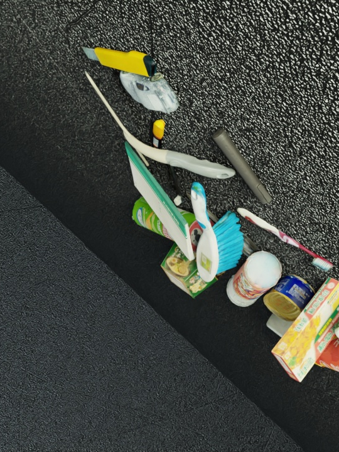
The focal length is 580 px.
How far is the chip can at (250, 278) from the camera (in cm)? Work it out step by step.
Edges: (229, 298), (277, 257)
Real size parallel to the image plane: about 12.4 cm
Size in pixels = sqrt((277 - 229)^2 + (298 - 257)^2) = 63 px
Depth = focal length * real size / size in pixels = 580 * 12.4 / 63 = 114.2 cm
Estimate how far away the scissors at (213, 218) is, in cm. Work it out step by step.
Edges: (190, 225), (256, 247)
Real size parallel to the image plane: about 13.3 cm
Size in pixels = sqrt((256 - 190)^2 + (247 - 225)^2) = 70 px
Depth = focal length * real size / size in pixels = 580 * 13.3 / 70 = 110.2 cm
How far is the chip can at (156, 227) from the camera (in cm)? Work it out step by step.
Edges: (133, 204), (201, 234)
Real size parallel to the image plane: about 15.5 cm
Size in pixels = sqrt((201 - 133)^2 + (234 - 204)^2) = 74 px
Depth = focal length * real size / size in pixels = 580 * 15.5 / 74 = 121.5 cm
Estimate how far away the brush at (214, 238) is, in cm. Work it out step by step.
Edges: (197, 181), (205, 281)
Real size parallel to the image plane: about 17.1 cm
Size in pixels = sqrt((205 - 197)^2 + (281 - 181)^2) = 100 px
Depth = focal length * real size / size in pixels = 580 * 17.1 / 100 = 99.2 cm
